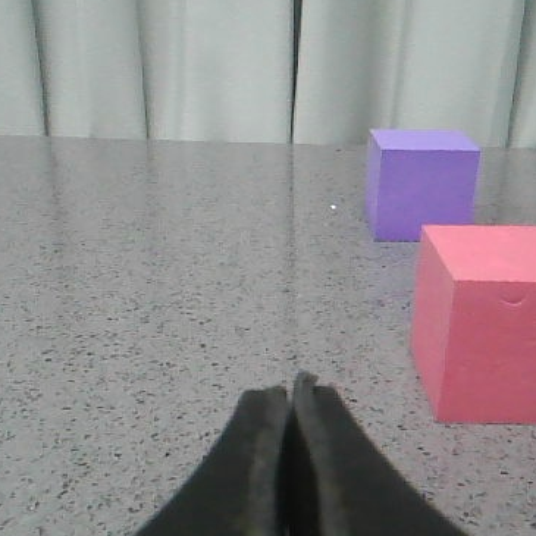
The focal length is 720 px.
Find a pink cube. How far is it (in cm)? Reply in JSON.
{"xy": [516, 301], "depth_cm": 25.8}
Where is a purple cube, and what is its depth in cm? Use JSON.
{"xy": [422, 169], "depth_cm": 44.5}
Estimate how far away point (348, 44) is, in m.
0.68
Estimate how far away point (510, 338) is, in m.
0.26
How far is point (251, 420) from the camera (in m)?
0.11
